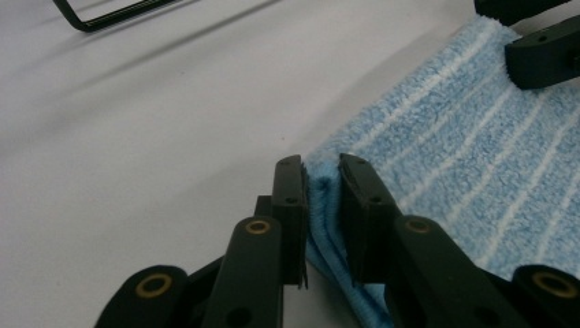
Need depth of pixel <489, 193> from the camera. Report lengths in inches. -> 4 in or so.
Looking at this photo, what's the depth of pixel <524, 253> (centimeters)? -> The depth is 10 cm.
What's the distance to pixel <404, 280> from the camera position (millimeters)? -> Looks like 61 mm.
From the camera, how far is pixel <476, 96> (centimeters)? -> 13 cm or so.
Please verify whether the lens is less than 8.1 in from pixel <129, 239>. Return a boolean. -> true
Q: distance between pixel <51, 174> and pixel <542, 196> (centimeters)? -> They're about 18 cm apart.
